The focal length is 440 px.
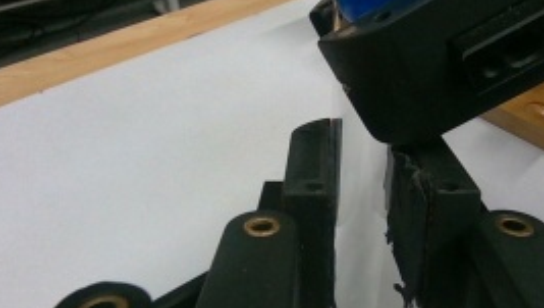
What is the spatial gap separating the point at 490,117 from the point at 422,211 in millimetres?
252

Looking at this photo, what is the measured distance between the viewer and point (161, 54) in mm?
381

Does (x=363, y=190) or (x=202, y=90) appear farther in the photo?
(x=202, y=90)

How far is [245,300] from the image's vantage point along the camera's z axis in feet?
0.189

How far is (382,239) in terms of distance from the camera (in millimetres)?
96

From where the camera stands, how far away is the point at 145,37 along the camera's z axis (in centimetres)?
44.7

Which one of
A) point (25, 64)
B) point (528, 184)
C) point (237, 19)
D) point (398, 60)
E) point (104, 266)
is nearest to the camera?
point (398, 60)

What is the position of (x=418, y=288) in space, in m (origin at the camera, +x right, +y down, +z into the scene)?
(0.027, 0.025, 0.080)

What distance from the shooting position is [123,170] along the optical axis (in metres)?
0.279

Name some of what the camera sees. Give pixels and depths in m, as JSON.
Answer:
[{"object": "tube", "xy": [357, 274], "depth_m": 0.100}]

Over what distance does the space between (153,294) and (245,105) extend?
0.152 m

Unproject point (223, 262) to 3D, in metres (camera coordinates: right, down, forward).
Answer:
(-0.007, 0.016, 0.065)

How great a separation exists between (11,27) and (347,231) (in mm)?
2061

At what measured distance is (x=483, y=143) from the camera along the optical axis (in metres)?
0.279

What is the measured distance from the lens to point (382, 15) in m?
0.072

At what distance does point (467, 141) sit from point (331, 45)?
23.7 centimetres

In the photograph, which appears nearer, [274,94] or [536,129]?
[536,129]

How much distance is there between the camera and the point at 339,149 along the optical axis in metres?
0.088
